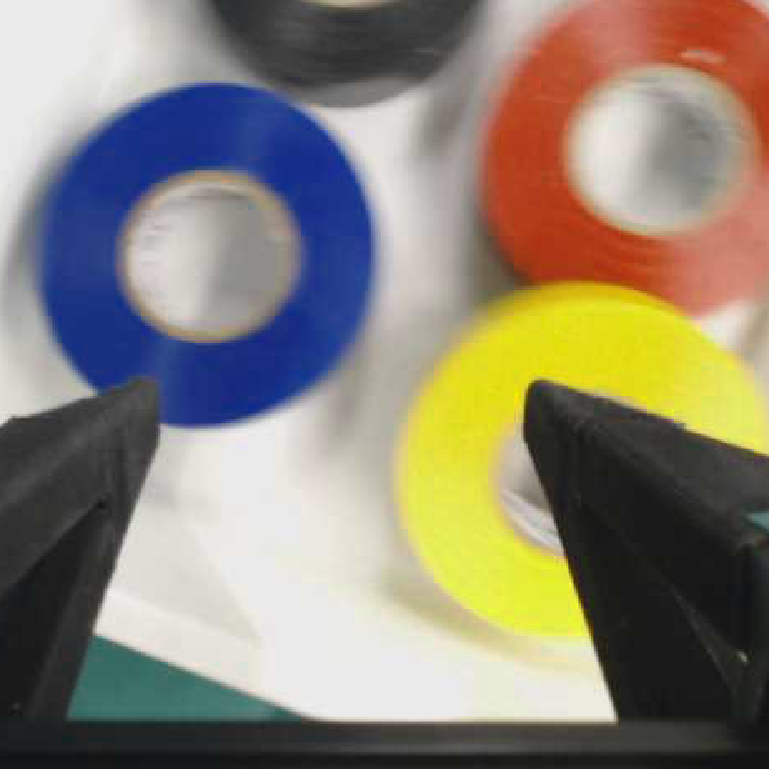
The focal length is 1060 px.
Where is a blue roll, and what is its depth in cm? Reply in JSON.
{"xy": [203, 127], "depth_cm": 22.3}
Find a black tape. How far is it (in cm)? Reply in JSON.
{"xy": [307, 44], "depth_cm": 21.6}
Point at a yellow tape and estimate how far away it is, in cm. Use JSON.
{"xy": [596, 337], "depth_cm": 20.7}
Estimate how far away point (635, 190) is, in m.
0.232
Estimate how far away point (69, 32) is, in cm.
22.2
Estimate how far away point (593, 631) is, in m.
0.137
